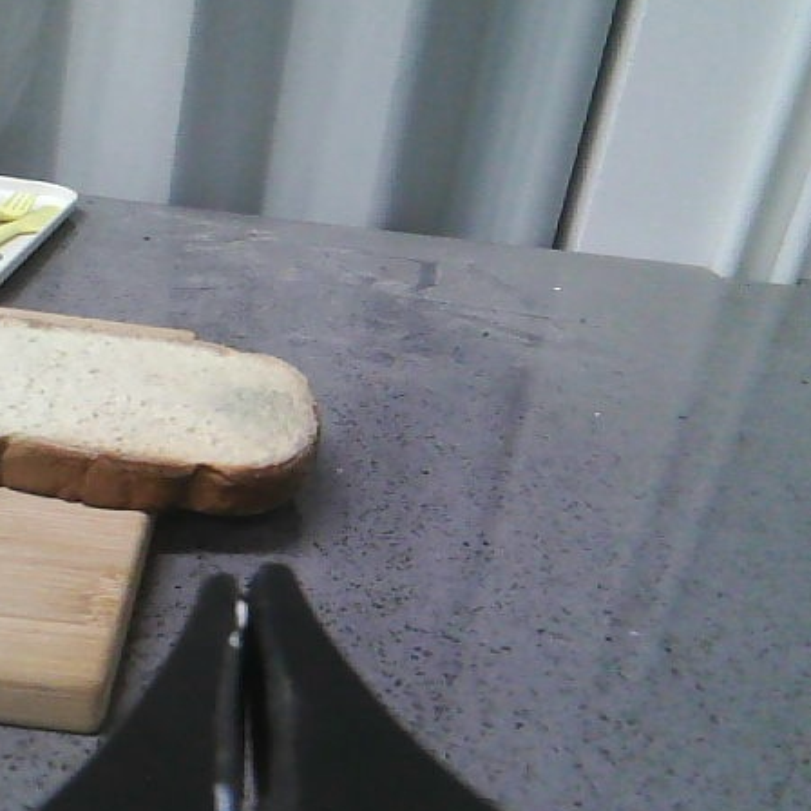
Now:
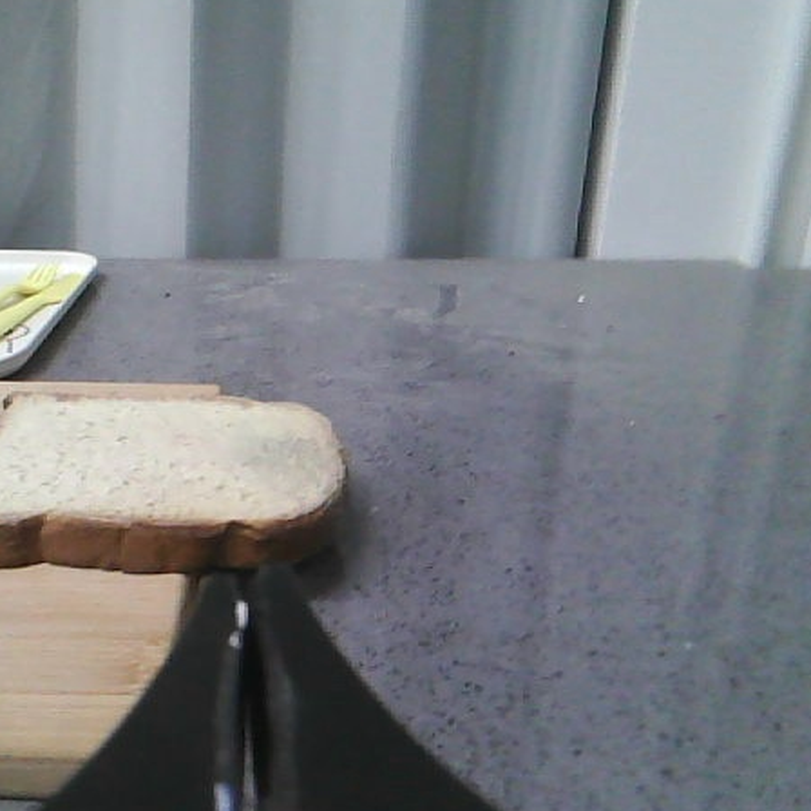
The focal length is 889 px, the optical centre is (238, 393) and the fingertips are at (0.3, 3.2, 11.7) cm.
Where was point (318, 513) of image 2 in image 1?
[288, 465]
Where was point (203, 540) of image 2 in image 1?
[170, 480]
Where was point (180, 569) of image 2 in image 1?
[142, 507]
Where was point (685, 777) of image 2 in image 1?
[621, 758]
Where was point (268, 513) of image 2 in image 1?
[238, 460]
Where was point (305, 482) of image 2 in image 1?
[276, 434]
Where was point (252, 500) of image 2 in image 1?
[223, 446]
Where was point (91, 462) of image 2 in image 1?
[61, 391]
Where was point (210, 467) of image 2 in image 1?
[183, 409]
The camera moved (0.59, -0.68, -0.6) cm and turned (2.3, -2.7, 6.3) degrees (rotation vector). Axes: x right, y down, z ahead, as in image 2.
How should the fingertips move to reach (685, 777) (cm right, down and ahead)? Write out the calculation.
Match in image 1: (621, 758)
Lens distortion: small
With the camera's turn undone = (621, 758) rotated by (-2.3, 2.7, -6.3) degrees = (720, 761)
Parallax in x = 720 - 685 = 35 px
Pixels from centre = 720 - 238 = 482 px
Depth = (focal length · move right - pixels from centre · move ahead) / parallax = (889 · 0.59 - 482 · (-0.6)) / 35 = (524.51 - (-289.2)) / 35 = 813.71 / 35 = 23.2 cm
Right of the camera ≈ 11.6 cm
Down from the camera ≈ 9.9 cm
From the fingertips = (right, down, depth) - fingertips = (11.6, 9.9, 23.2) - (0.3, 3.2, 11.7) = (11.3, 6.7, 11.5) cm
Between the fingers? no
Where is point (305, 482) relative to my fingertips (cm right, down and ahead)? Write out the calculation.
Match in image 1: (276, 434)
Lens distortion: small
With the camera's turn undone = (276, 434) rotated by (-2.3, 2.7, -6.3) degrees = (324, 463)
Parallax in x = 324 - 305 = 19 px
Pixels from centre = 324 - 238 = 86 px
Depth = (focal length · move right - pixels from centre · move ahead) / parallax = (889 · 0.59 - 86 · (-0.6)) / 19 = (524.51 - (-51.6)) / 19 = 576.11 / 19 = 30.3 cm
Right of the camera = (x - centre x) · depth / focal length = (305 - 238) · 30.3 / 889 = 2.3 cm
Down from the camera = (y - centre y) · depth / focal length = (482 - 393) · 30.3 / 889 = 3.0 cm
From the fingertips = (right, down, depth) - fingertips = (2.3, 3.0, 30.3) - (0.3, 3.2, 11.7) = (2.0, -0.2, 18.6) cm
Between the fingers? no
